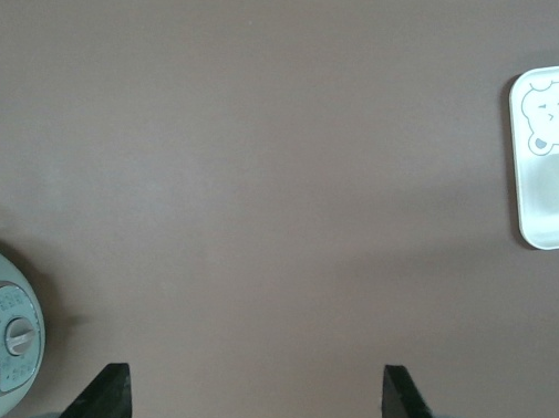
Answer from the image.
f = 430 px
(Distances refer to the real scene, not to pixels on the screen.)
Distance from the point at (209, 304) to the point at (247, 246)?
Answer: About 3.5 inches
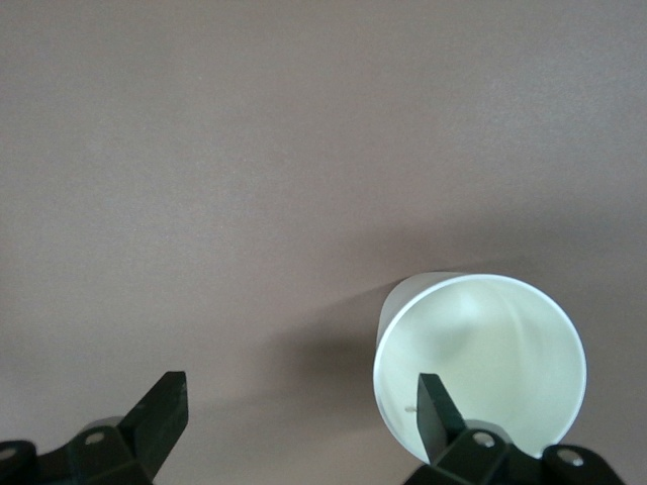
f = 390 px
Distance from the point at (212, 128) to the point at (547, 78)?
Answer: About 7.5 inches
